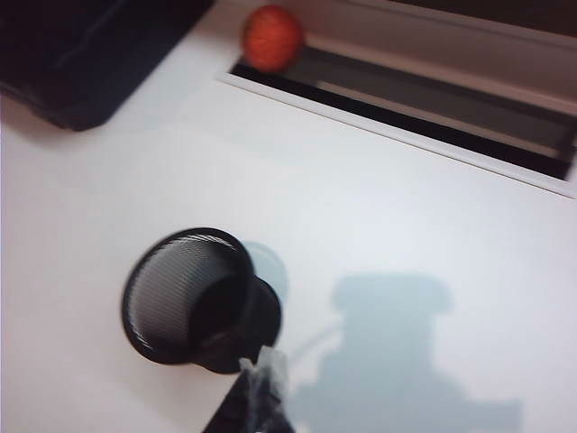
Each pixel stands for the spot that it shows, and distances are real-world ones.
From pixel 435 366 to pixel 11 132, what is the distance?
1.873 feet

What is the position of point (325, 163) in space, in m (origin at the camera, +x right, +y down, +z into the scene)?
(0.032, -0.052, 0.412)

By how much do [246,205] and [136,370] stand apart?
17.7 centimetres

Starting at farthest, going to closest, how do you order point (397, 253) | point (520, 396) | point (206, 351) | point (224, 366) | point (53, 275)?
1. point (53, 275)
2. point (397, 253)
3. point (224, 366)
4. point (520, 396)
5. point (206, 351)

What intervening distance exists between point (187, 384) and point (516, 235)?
0.30m

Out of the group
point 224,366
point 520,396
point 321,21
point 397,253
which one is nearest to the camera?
point 520,396

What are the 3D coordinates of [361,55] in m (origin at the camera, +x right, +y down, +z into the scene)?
(0.077, -0.183, 0.471)

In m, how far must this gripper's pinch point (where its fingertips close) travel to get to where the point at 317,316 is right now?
0.25

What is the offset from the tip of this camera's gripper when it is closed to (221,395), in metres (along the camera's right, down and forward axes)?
(-0.049, 0.108, 0.235)

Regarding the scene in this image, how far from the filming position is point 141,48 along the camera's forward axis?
500 millimetres

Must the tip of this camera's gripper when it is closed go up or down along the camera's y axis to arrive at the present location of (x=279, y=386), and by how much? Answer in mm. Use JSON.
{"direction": "down", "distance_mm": 98}

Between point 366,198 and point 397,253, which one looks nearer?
point 397,253

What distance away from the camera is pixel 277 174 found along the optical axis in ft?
1.37

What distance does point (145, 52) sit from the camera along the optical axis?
507 mm

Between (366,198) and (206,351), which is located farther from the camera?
(366,198)

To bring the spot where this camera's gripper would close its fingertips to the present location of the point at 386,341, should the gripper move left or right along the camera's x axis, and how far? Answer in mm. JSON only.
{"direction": "right", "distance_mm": 82}

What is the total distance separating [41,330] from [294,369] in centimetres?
24.8

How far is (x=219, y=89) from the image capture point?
1.613 ft

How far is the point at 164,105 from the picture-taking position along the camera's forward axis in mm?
500

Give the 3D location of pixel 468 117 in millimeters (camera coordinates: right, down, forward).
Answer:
(170, -95, 402)

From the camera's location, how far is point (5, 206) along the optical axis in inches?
18.70

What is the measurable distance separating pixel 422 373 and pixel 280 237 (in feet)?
0.54

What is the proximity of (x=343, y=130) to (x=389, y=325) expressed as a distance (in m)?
0.20

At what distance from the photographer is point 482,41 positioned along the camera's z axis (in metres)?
0.39

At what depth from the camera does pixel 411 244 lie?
356 mm

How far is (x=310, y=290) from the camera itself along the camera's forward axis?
35.5 centimetres

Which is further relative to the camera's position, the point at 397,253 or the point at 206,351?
the point at 397,253
